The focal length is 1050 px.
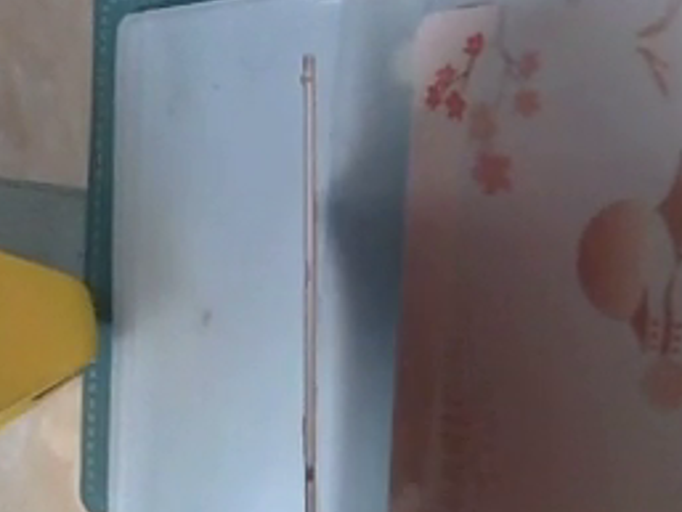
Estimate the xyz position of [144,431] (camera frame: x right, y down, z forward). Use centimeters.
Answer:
(-3.5, 3.1, 18.4)

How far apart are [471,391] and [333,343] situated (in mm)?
27

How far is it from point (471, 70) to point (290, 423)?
0.06 metres

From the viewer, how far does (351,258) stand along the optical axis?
14.6 centimetres

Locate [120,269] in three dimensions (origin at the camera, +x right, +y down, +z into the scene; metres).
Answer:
(-0.040, 0.002, 0.190)

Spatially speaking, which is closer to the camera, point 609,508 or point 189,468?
point 609,508

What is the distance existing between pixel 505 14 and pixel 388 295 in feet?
0.13

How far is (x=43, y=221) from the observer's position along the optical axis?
0.753 ft

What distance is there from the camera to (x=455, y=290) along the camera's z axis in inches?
5.15

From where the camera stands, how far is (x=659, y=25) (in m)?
0.11

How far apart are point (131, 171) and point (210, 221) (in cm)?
2.6

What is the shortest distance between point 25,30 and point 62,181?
39mm

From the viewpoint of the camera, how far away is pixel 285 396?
6.10 inches

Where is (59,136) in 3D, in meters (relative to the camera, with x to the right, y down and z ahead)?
(-0.062, -0.026, 0.228)

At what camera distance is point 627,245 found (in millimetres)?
112

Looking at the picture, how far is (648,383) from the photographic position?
11.0 centimetres

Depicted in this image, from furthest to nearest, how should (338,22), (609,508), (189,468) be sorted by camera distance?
(189,468)
(338,22)
(609,508)

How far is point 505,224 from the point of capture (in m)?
0.12

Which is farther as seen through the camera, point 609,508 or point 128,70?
point 128,70

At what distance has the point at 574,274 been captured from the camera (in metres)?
0.12

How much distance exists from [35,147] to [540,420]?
153mm

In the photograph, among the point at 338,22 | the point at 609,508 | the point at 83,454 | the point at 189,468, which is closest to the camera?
the point at 609,508

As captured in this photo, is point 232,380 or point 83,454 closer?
point 232,380
